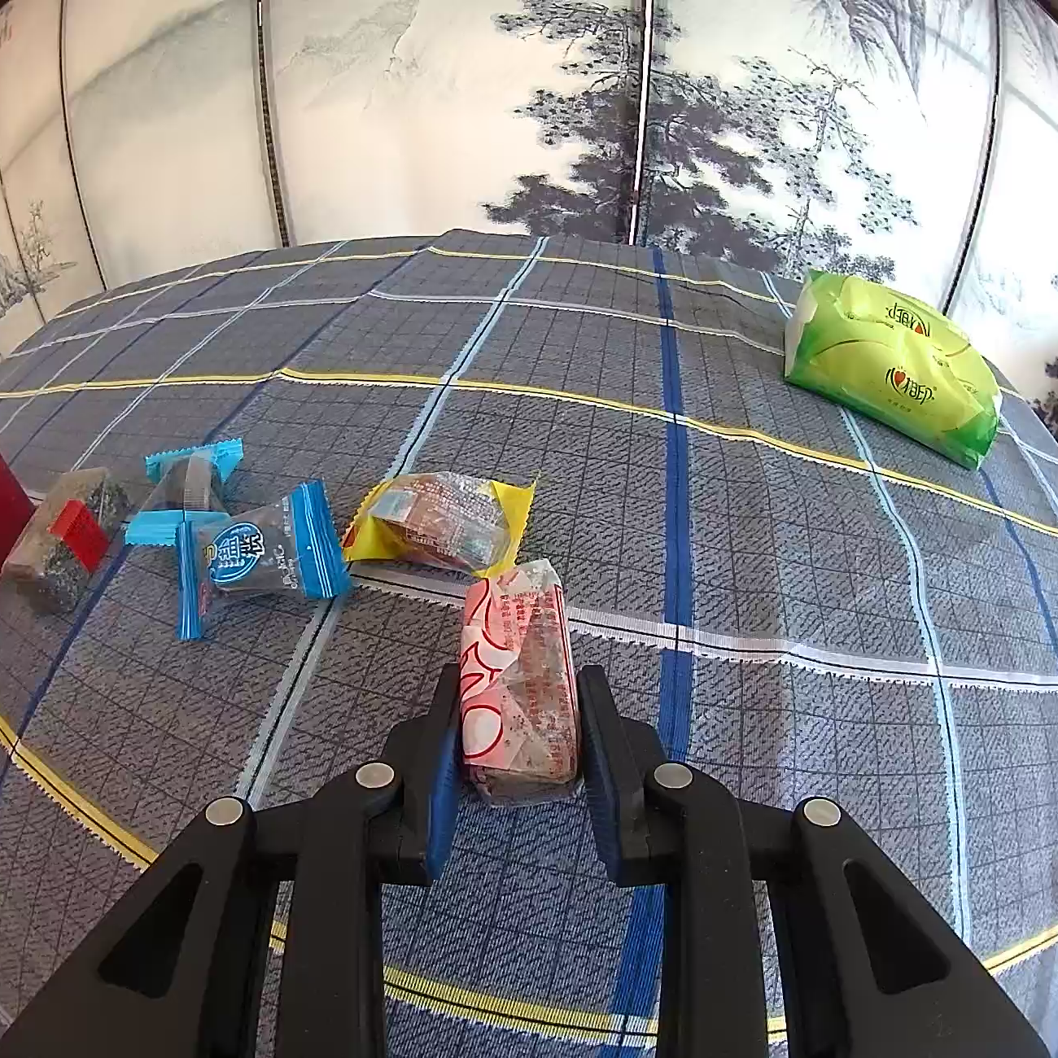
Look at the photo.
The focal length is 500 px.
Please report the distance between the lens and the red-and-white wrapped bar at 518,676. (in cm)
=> 10.0cm
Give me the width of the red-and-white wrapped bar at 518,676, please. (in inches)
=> 0.9in
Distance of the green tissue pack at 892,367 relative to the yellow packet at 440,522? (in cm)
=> 23.7cm
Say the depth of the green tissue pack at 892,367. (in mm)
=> 192mm
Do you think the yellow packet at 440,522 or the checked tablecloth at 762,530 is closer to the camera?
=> the yellow packet
